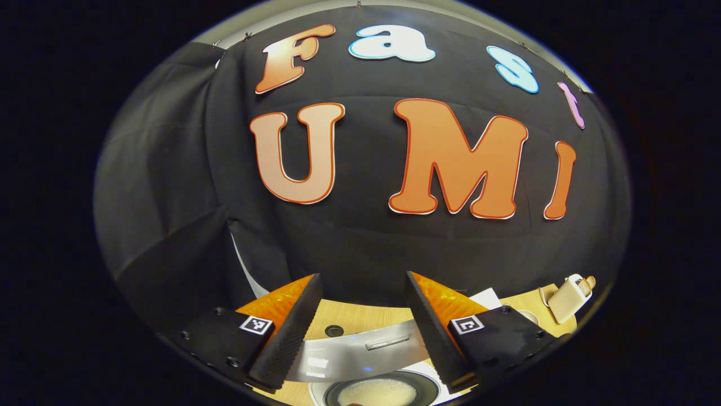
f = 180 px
> What's the z-distance of the bench near (343, 316) from the camera? Use a full sentence.
Seen from the camera, the bench near (343, 316) lies at a depth of 513 mm.
> Estimate the distance from the camera to pixel (368, 298). Tell me briefly.
Pixel (368, 298) lies at roughly 600 mm from the camera.
> Could you estimate how far pixel (399, 251) is from the camera? Tell me briefly.
In camera coordinates, pixel (399, 251) has a depth of 486 mm.
> From where this photo was taken, how far away is pixel (348, 317)? Use a full sentence.
The distance between the camera and pixel (348, 317) comes out to 506 mm.
> In this image, which is closer: pixel (431, 314) or pixel (382, 197)? Use a full sentence.
When pixel (431, 314) and pixel (382, 197) are compared by distance to the camera, the closer is pixel (431, 314).
> distance camera pixel (470, 203)
Use a full sentence.
The distance between the camera and pixel (470, 203) comes out to 393 mm.
> what's the real distance pixel (431, 314) to the bench near (343, 316)
Use a full sentence.
The distance from pixel (431, 314) to the bench near (343, 316) is 574 mm.
